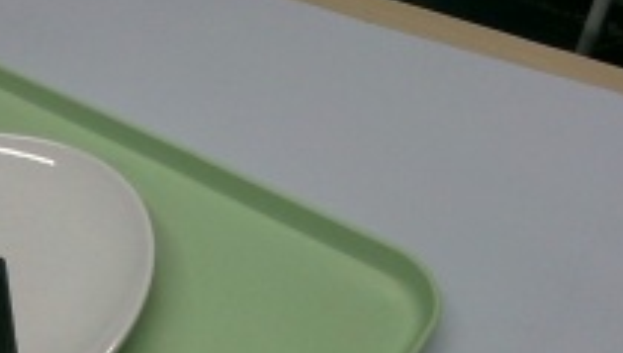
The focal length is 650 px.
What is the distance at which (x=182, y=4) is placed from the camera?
53.2cm

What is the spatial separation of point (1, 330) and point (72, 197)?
24.9 centimetres

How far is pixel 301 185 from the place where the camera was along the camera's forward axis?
35.0 cm

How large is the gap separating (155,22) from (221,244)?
0.262 metres

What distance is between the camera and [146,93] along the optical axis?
1.366 ft

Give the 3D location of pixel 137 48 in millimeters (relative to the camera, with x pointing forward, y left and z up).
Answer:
(463, 124, 90)

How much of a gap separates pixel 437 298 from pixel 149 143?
6.89 inches

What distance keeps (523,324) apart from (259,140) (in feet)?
0.589

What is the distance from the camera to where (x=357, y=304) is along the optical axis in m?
0.278

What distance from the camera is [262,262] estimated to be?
295mm

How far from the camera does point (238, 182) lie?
32.7 cm

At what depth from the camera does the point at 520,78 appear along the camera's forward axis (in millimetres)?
463

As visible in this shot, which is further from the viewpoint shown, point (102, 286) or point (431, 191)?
point (431, 191)

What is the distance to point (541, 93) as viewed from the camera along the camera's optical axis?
1.475 feet

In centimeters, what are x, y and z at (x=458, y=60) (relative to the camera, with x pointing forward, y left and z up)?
(48.0, -10.4, 8.2)

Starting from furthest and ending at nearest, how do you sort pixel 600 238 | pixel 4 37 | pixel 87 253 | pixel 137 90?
pixel 4 37
pixel 137 90
pixel 600 238
pixel 87 253

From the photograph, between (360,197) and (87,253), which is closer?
(87,253)

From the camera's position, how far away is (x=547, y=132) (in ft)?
1.348

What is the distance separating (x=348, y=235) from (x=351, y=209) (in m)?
0.035

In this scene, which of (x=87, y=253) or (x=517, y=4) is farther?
(x=517, y=4)

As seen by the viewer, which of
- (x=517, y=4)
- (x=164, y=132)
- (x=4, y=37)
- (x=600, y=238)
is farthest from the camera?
(x=517, y=4)

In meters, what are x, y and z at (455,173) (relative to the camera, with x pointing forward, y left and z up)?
(0.368, -0.080, 0.001)

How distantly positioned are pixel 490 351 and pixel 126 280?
156 mm
